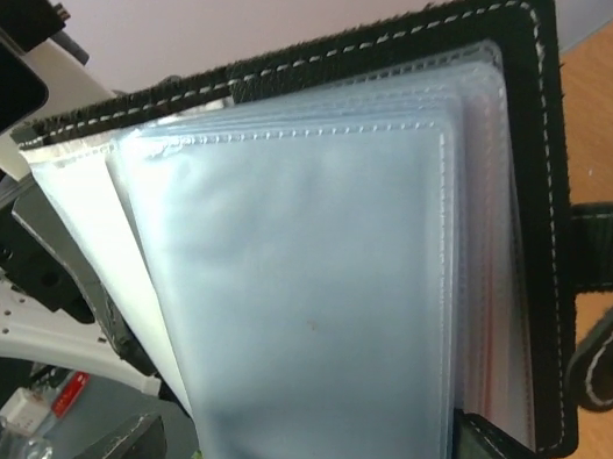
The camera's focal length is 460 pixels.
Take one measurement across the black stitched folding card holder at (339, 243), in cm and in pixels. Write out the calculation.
Physical size ≈ 9.8 cm
Opposite edges: (163, 376), (564, 149)
Size in the image = sqrt((564 - 163)^2 + (376 - 149)^2) = 461 px
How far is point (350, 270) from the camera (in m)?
0.081
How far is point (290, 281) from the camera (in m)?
0.081
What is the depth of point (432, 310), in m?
0.081
